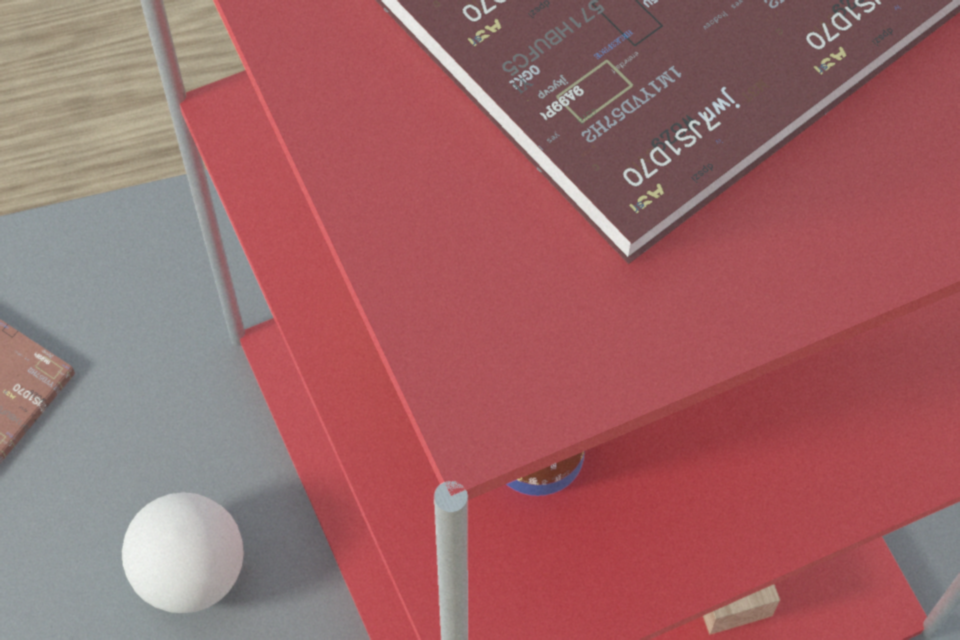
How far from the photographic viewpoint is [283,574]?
1.23 metres

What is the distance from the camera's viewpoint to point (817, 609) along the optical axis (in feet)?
3.96

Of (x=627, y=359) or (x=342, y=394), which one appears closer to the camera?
(x=627, y=359)

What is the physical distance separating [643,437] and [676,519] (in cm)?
4.3

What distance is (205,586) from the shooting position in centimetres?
116.7

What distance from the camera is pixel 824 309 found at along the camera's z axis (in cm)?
64.7

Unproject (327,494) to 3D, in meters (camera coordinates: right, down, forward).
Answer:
(-0.094, 0.108, 1.236)

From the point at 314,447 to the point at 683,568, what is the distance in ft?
1.28

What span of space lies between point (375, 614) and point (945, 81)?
0.62 meters

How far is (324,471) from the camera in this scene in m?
1.24

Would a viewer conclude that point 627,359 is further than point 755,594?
No

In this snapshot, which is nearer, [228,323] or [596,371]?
[596,371]

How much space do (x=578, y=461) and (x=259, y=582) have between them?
37.0 centimetres

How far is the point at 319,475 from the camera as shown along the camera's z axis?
4.072ft

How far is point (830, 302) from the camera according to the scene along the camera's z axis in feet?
2.13

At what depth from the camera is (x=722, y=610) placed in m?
1.17

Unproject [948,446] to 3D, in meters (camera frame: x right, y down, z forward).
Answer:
(0.220, 0.059, 0.939)
